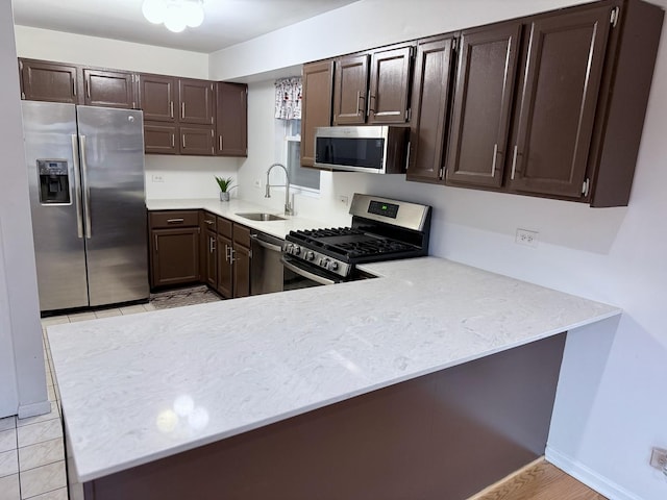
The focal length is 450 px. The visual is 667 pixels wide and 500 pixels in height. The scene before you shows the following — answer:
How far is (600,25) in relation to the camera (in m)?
1.69

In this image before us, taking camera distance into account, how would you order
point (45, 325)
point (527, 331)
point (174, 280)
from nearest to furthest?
1. point (527, 331)
2. point (45, 325)
3. point (174, 280)

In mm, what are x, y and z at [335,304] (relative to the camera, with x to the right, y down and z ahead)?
(7, 230, 1895)

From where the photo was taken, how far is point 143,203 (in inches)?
162

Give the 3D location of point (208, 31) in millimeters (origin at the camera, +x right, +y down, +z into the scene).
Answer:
(-1106, -1939, 3998)

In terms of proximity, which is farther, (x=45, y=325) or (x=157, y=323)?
(x=45, y=325)

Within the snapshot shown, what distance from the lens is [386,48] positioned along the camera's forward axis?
104 inches

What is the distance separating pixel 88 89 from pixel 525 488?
461 centimetres

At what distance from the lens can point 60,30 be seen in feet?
13.8

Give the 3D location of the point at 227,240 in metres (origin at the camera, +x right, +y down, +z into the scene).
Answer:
(-0.97, -0.09, 4.13)

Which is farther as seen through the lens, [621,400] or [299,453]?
[621,400]

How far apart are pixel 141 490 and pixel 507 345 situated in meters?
1.21

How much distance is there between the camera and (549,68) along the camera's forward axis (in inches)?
73.1

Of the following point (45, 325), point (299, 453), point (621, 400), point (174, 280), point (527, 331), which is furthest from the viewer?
point (174, 280)

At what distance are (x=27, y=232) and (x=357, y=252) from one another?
1801mm

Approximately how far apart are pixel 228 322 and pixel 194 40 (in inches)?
145

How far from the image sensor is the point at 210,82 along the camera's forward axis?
4.75m

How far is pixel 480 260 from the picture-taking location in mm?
2559

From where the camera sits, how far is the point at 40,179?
363 cm

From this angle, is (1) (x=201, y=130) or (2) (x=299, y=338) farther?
(1) (x=201, y=130)

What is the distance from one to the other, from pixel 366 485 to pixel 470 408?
0.56 metres

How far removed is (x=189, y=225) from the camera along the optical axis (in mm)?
4578

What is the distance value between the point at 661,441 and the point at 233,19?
12.4 ft
